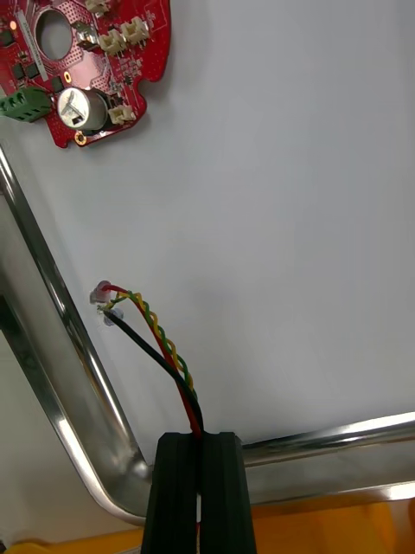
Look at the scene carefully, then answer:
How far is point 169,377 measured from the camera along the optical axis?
0.203 metres

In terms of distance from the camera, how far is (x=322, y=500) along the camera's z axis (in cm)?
18.4

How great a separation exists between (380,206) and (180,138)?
10.0cm

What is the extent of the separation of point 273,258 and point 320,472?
12.6cm

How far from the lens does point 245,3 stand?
14.1 cm

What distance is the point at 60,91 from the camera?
0.505 feet

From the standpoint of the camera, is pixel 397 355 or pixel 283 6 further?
pixel 397 355

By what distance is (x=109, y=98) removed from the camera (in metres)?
0.149

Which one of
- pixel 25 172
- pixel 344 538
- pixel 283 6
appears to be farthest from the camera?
pixel 344 538

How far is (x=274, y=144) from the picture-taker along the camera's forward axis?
15.7 cm

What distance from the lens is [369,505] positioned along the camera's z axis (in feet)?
0.695

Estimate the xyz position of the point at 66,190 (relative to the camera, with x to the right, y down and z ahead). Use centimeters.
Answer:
(-6.8, -4.4, 17.4)

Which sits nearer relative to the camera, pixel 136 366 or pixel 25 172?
pixel 25 172

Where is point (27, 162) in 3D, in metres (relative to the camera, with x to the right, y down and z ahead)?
(-0.088, -0.058, 0.171)

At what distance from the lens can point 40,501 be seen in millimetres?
253

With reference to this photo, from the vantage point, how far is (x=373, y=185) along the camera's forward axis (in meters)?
0.158

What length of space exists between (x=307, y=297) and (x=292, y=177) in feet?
0.202

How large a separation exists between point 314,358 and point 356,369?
0.080ft

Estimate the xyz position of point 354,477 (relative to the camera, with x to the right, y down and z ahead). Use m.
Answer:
(0.085, 0.110, 0.185)

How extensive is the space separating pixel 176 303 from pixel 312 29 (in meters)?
0.140

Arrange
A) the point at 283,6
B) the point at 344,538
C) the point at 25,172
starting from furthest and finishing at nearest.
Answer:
1. the point at 344,538
2. the point at 25,172
3. the point at 283,6

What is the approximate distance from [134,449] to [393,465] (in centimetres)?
15.3

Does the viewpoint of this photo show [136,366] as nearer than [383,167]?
No
